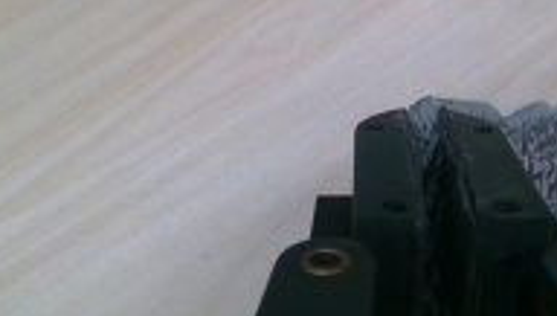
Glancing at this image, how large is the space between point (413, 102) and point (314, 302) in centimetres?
12.8

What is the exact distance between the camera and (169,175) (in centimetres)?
19.5

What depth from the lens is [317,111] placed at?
192mm

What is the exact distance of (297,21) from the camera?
20.4 cm

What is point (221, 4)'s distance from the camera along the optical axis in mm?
211

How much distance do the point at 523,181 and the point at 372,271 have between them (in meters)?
0.03

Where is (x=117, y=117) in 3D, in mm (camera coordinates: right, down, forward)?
(-49, -13, 205)

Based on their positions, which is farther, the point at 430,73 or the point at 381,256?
the point at 430,73

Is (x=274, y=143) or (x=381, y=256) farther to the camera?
(x=274, y=143)

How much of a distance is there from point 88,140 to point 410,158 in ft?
0.42

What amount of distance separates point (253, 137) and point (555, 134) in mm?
89

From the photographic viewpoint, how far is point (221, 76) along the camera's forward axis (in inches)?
7.96

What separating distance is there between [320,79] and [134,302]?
0.275 ft

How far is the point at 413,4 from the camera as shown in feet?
0.65

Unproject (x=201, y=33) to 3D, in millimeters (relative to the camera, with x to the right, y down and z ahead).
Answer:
(-24, -41, 209)

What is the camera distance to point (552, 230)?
0.08m

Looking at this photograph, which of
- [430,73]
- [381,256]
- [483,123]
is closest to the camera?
[381,256]

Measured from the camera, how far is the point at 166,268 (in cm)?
18.5

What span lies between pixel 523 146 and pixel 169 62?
0.372 feet

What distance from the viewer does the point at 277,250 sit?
0.18m

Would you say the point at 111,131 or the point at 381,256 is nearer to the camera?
the point at 381,256

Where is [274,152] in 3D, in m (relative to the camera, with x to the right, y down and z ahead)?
(-0.001, -0.002, 0.190)

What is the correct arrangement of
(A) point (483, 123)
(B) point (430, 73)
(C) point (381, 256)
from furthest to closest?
(B) point (430, 73) → (A) point (483, 123) → (C) point (381, 256)
